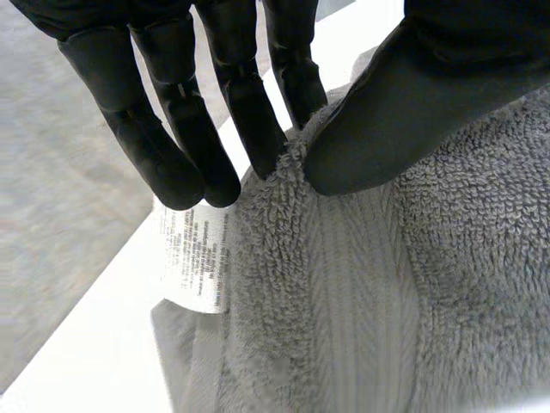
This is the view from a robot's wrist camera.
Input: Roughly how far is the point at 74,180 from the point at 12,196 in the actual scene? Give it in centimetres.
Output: I get 8.3 cm.
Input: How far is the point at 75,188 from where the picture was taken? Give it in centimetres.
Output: 52.9 cm, roughly.
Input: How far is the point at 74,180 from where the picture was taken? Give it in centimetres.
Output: Roughly 52.8 cm from the viewpoint.
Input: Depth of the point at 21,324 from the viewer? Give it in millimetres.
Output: Close to 478 mm.
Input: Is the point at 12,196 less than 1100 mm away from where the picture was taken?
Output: yep
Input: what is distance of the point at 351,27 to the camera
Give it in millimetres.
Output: Somewhere near 675 mm.
